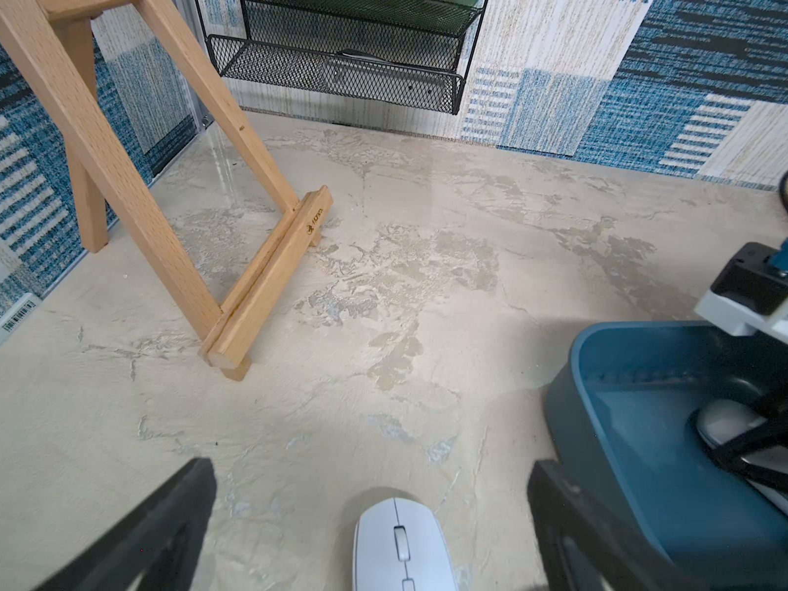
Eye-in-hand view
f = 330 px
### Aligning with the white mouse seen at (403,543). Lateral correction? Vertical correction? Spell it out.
Right: two centimetres / down: twelve centimetres.

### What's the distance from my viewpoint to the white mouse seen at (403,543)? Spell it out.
Nineteen centimetres.

